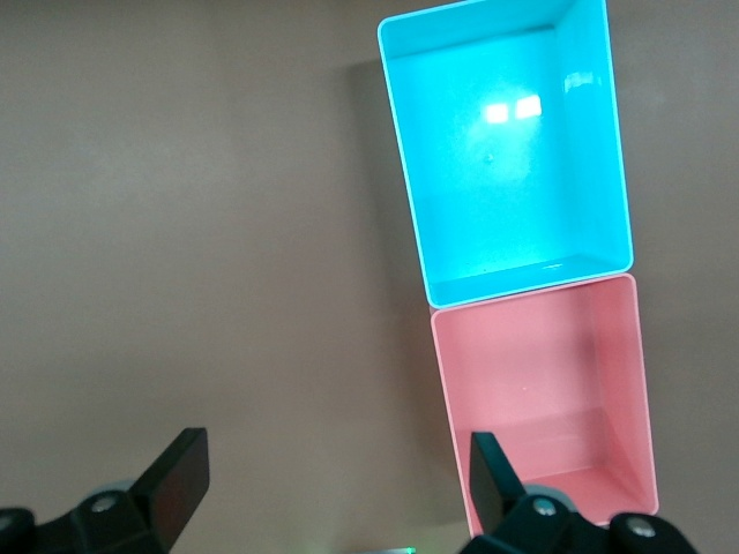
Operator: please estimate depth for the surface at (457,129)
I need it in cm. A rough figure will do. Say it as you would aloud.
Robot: fifty-eight centimetres
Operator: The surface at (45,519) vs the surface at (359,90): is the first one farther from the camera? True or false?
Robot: true
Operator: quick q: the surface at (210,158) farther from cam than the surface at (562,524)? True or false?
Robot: true
